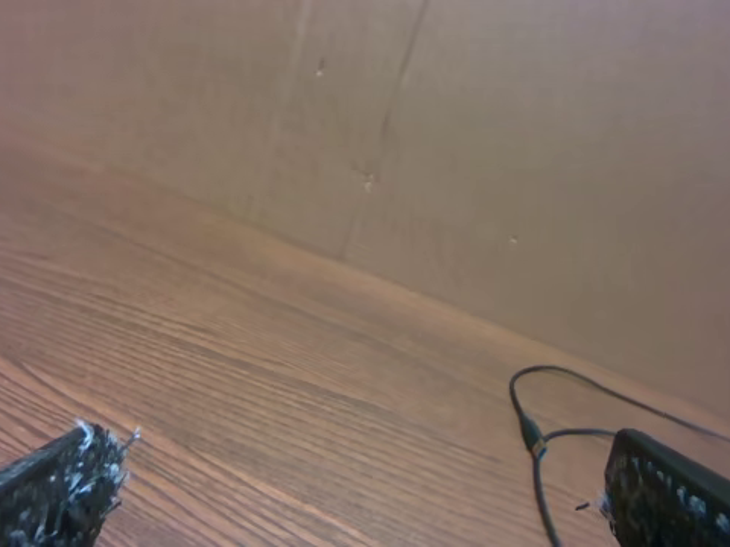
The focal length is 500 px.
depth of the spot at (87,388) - 34.0 cm
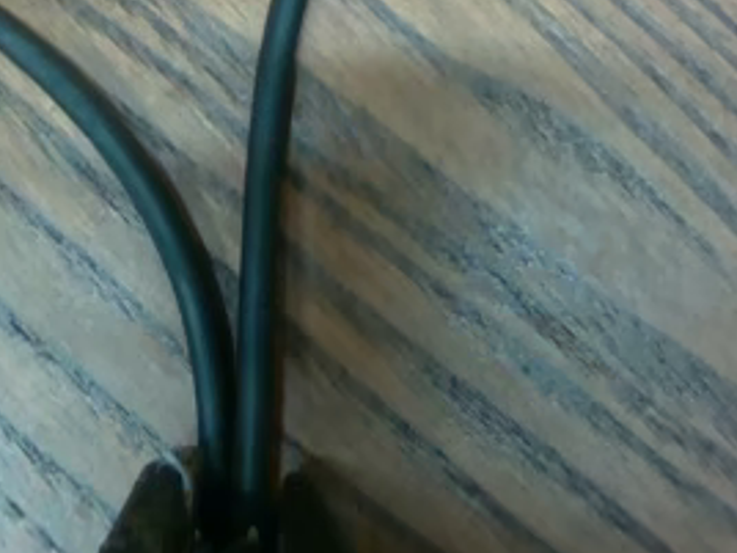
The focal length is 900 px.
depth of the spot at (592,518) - 10.4 cm
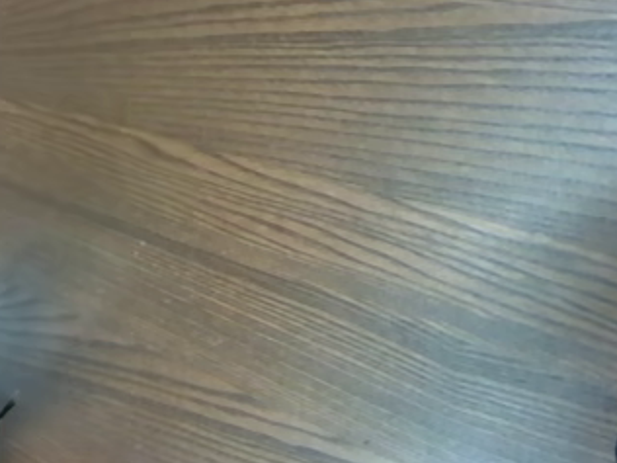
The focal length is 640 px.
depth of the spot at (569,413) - 35.4 cm
